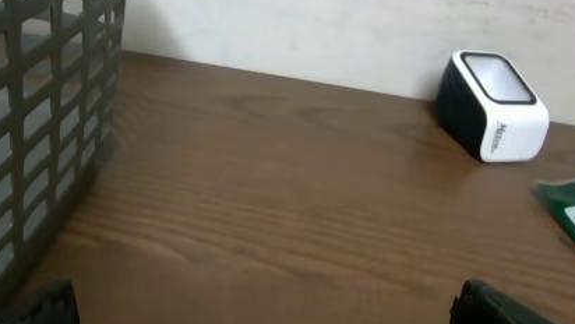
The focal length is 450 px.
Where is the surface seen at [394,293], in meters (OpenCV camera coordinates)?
(0.075, 0.093, 0.329)

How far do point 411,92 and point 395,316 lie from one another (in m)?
0.387

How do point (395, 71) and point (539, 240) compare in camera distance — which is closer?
point (539, 240)

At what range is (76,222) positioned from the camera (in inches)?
12.71

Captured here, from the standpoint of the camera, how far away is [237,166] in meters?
0.421

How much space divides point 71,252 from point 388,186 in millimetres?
283

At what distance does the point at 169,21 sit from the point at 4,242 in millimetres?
410

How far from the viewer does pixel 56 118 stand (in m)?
0.242

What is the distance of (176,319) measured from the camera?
27.7 cm

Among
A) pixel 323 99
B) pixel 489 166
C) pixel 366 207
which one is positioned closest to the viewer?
pixel 366 207

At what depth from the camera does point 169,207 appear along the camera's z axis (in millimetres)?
357

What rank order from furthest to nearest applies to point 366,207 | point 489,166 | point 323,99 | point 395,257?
point 323,99, point 489,166, point 366,207, point 395,257

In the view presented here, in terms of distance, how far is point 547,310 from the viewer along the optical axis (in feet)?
1.135

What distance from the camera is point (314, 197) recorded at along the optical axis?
40.4 cm

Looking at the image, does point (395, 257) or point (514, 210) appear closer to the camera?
point (395, 257)

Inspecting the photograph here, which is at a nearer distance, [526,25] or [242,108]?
[242,108]

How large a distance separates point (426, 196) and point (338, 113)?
0.525ft

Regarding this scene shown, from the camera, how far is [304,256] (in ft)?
1.125

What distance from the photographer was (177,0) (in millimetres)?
557

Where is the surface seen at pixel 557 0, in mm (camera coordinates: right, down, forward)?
(330, -198, 561)

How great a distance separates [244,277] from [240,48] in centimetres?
36.3

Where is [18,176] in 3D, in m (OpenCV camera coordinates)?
(-0.132, 0.007, 0.215)

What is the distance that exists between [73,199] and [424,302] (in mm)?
266
